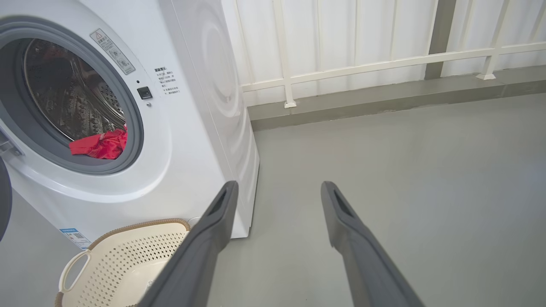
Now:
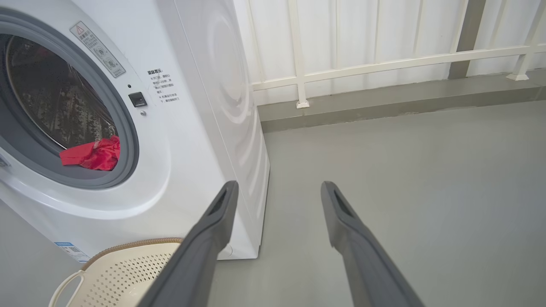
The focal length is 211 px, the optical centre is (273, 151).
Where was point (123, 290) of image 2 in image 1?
[125, 270]
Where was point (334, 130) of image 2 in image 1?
[319, 127]
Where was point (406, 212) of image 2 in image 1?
[380, 195]
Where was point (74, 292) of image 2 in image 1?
[81, 269]
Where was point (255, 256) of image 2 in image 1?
[246, 235]
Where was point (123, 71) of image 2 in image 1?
[133, 69]
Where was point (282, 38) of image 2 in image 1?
[270, 43]
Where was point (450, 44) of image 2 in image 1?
[424, 47]
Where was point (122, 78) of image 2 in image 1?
[132, 75]
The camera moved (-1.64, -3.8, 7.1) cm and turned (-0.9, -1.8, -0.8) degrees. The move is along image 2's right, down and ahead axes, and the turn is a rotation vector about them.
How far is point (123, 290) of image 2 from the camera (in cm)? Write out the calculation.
Match in image 1: (125, 270)
Lens distortion: too large to triangulate
Depth ≈ 52.7 cm
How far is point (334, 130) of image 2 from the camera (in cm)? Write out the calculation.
Match in image 1: (319, 127)
Lens distortion: small
With the camera's turn undone = (319, 127) rotated by (0.9, 1.8, 0.8) degrees = (326, 124)
Shift in x = 326 - 334 = -8 px, too small to triangulate
Depth ≈ 101.1 cm
